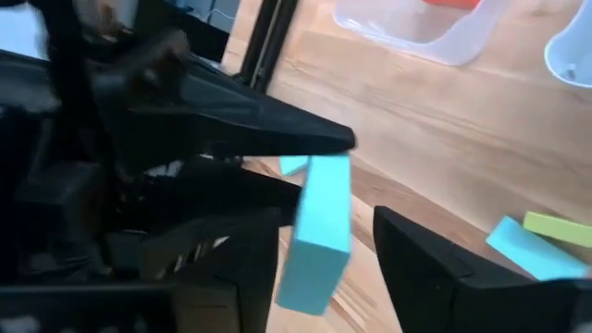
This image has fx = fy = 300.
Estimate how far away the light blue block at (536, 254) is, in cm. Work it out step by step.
True span ~ 2.8 cm
Edge pixels: (527, 270), (546, 240)
Apparent span = sqrt((546 - 527)**2 + (270 - 240)**2) = 36 px
Distance from the camera = focal length * true span / apparent span = 300 * 2.8 / 36 = 23.3 cm
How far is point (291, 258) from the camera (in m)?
0.08
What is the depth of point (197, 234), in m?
0.13
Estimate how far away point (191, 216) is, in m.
0.12
